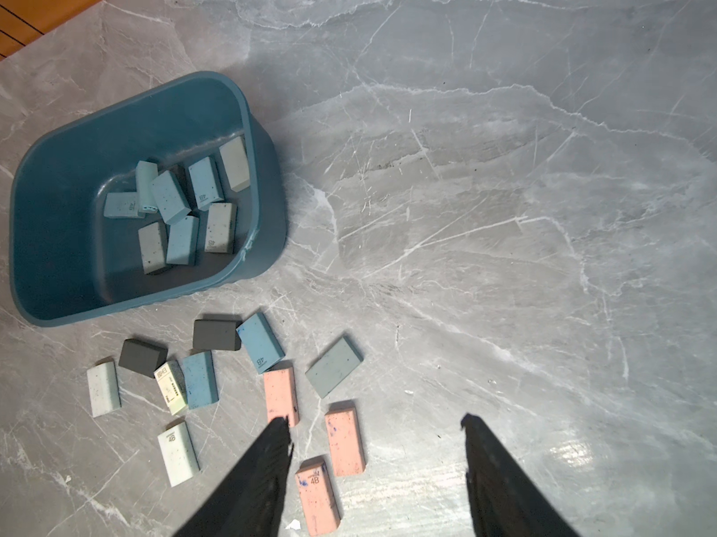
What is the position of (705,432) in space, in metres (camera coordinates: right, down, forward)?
(0.231, 0.102, 0.188)

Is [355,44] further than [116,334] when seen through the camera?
No

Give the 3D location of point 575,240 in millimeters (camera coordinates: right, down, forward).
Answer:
(166, -20, 220)

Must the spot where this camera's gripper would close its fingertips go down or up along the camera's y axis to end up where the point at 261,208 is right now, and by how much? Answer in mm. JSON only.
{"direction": "up", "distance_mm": 89}

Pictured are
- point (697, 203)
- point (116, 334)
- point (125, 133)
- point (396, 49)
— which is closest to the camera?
point (697, 203)

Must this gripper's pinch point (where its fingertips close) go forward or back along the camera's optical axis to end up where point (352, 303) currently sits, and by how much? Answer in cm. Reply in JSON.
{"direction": "forward", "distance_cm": 16.7}

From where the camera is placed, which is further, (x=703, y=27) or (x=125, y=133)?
(x=125, y=133)

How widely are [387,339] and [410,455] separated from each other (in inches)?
3.33

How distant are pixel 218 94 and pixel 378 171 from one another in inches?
5.86

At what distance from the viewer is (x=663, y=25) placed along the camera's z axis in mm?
216

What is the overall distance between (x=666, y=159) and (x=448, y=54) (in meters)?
0.188

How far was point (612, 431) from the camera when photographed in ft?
0.664

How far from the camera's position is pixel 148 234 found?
315mm

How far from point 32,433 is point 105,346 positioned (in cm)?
12.2

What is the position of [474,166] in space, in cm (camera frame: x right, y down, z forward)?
(9.8, -8.0, 24.6)

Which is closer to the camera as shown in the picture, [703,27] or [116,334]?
[703,27]

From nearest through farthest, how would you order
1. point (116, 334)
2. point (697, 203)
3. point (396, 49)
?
point (697, 203) < point (396, 49) < point (116, 334)

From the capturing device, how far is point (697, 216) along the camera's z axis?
0.199 metres

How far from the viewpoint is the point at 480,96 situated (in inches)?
9.84

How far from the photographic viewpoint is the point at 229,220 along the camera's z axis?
0.953 ft

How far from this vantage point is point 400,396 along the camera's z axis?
24.5 cm

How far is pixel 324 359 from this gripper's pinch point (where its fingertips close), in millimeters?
165

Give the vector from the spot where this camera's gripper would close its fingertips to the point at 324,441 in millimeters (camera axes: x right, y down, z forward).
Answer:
(-35, 87, 163)

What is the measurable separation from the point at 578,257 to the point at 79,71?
58.0 centimetres

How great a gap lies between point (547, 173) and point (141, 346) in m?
0.394

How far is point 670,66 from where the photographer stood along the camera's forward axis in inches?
8.35

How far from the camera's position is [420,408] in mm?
240
